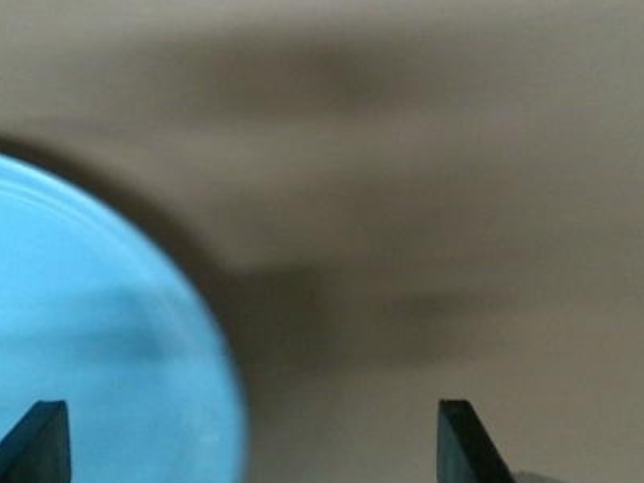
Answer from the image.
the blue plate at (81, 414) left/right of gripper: left
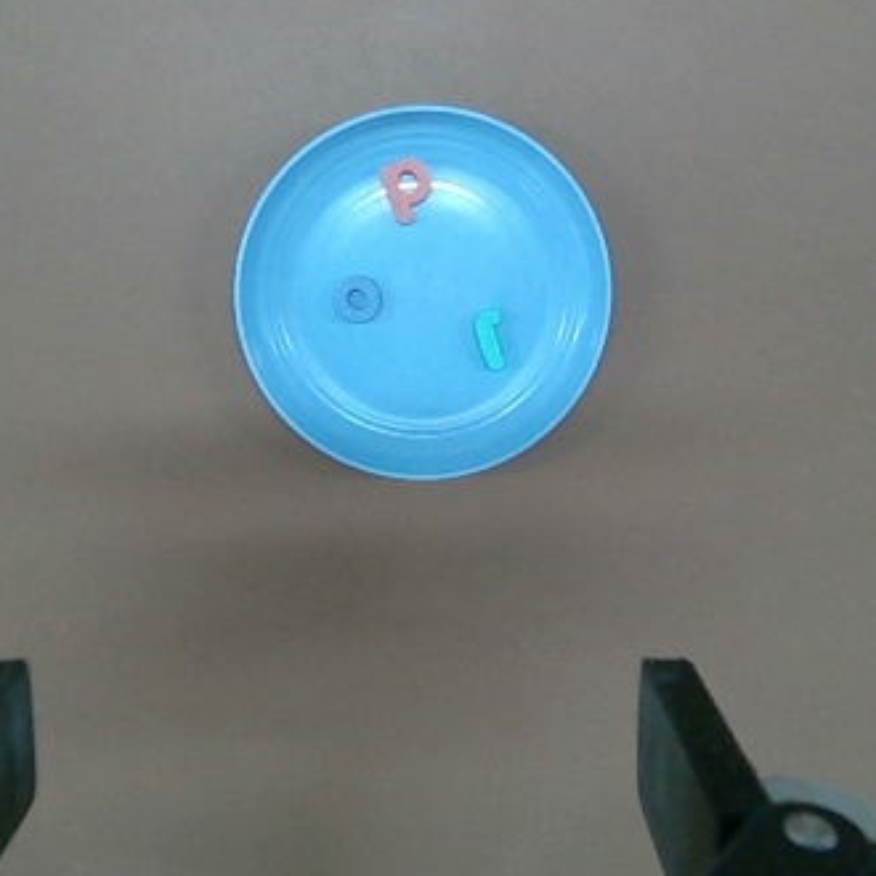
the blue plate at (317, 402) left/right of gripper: left
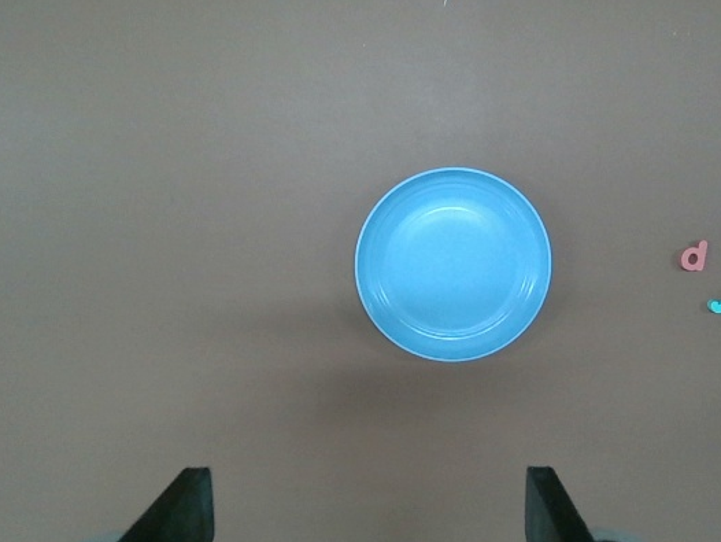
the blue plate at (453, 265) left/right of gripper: right
